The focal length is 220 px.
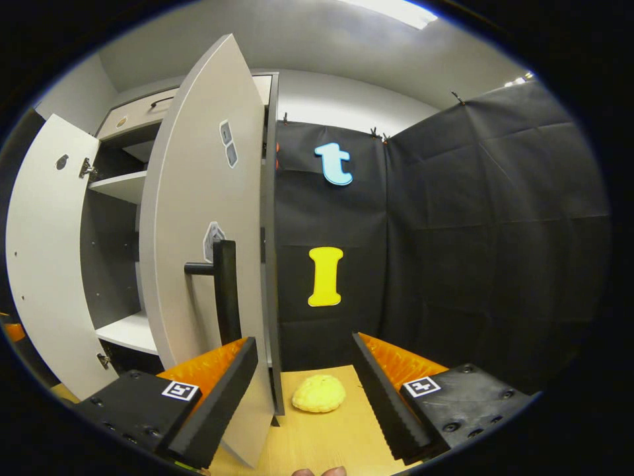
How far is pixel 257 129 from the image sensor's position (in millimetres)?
319

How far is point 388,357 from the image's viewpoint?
100mm

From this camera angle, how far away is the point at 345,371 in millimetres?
691

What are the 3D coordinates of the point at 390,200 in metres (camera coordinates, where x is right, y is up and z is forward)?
(0.419, 0.239, 1.133)

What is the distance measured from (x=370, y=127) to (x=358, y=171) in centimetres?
51.1

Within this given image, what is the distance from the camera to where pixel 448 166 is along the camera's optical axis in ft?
2.524

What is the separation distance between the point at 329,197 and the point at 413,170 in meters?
0.478

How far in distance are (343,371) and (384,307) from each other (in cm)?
50.5

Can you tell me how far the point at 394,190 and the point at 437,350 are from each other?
94.9 centimetres

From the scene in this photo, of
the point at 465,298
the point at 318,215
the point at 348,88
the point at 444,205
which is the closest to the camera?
the point at 465,298

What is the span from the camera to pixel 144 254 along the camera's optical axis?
96 mm

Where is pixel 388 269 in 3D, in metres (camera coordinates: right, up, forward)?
(0.395, -0.191, 1.103)

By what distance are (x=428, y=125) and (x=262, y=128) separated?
0.954 meters

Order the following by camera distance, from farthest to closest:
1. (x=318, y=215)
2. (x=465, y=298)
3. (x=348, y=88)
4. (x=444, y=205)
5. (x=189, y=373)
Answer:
(x=348, y=88), (x=318, y=215), (x=444, y=205), (x=465, y=298), (x=189, y=373)

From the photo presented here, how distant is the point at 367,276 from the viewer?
107.4cm

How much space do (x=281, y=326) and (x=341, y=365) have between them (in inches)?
18.82

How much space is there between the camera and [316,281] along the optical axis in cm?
98.1

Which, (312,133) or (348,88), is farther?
(348,88)

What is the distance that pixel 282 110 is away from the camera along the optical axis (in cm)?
112.8

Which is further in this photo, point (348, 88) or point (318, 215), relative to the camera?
point (348, 88)

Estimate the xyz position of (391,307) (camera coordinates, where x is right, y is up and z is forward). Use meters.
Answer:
(0.412, -0.420, 1.040)

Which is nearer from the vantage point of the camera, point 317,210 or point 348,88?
point 317,210

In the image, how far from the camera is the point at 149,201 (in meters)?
0.099
